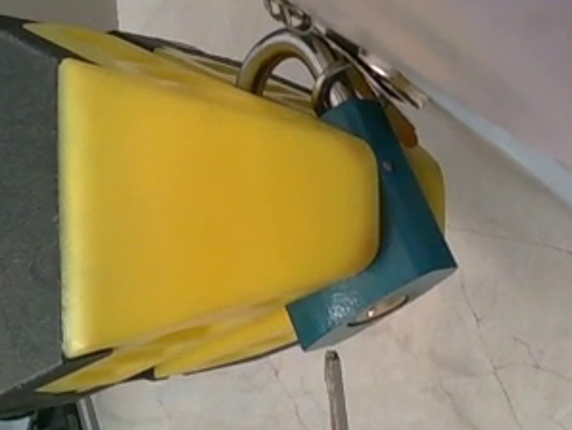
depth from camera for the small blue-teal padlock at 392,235 Somewhere near 8.9 cm.
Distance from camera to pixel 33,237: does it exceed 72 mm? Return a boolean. true
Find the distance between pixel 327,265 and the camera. About 8.8 cm.
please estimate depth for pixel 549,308 17.7 cm, roughly.
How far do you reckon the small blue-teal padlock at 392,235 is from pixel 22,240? My estimate is 4.6 cm.
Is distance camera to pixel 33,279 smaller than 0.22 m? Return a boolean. true
